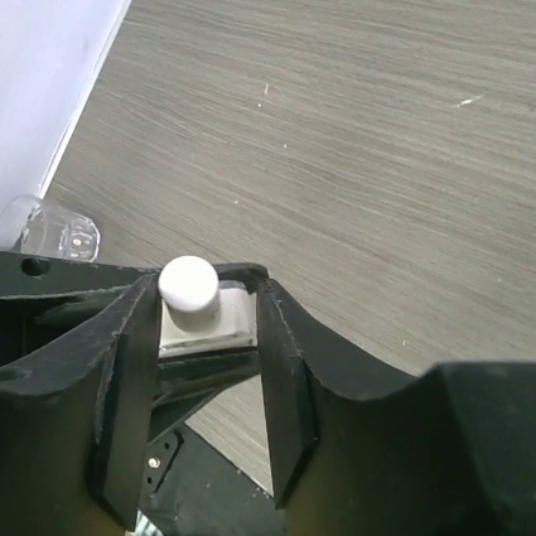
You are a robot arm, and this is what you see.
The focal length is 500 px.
> Could you tell me whether the white cap would fit into a gap 3 centimetres wide? Write 1 for yes and 0 for no.
1
